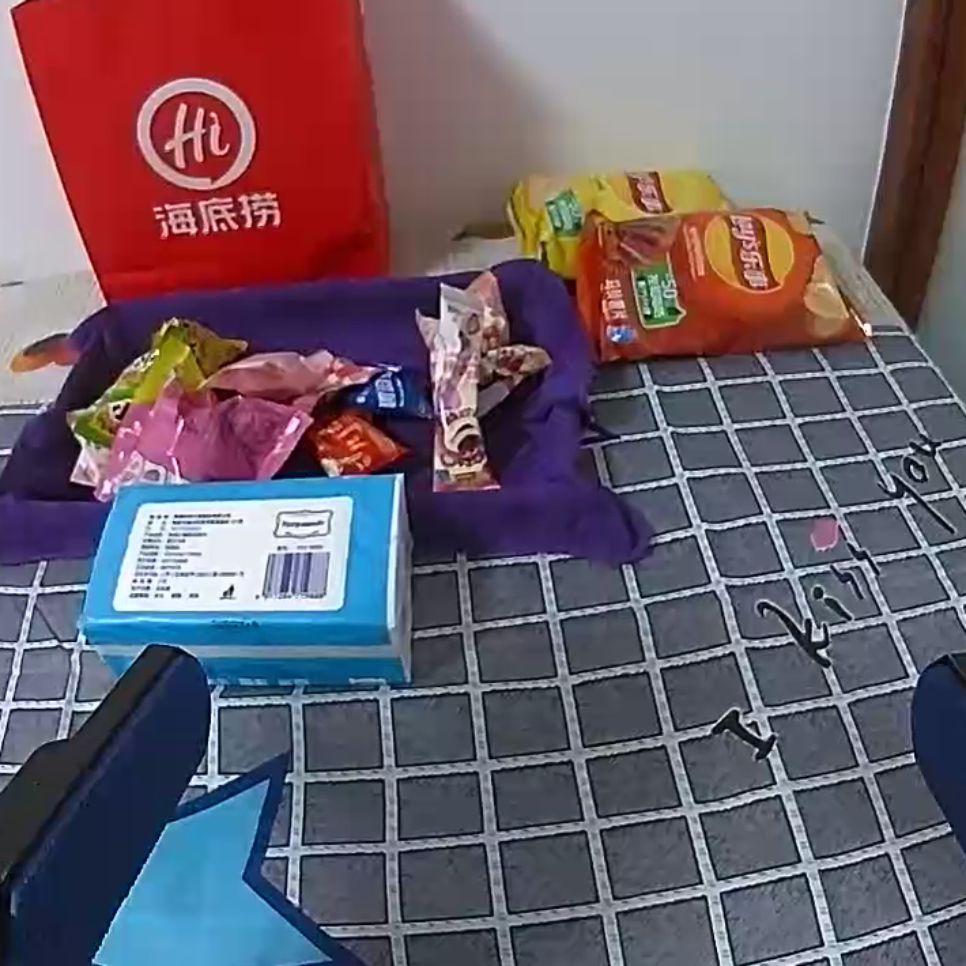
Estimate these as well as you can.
Prompt: Would the centre of the photo get closer to the orange chip bag seen at (723, 279) if the orange chip bag seen at (723, 279) were nudged slightly leftward?
Response: yes

Prompt: Seen through the back of a slide of this image, which side holds the orange chip bag seen at (723, 279), right or left?
Response: left

Prompt: Suppose you trimmed away the left half of the picture. Would most of the light blue box seen at (285, 585) remain?
Response: no

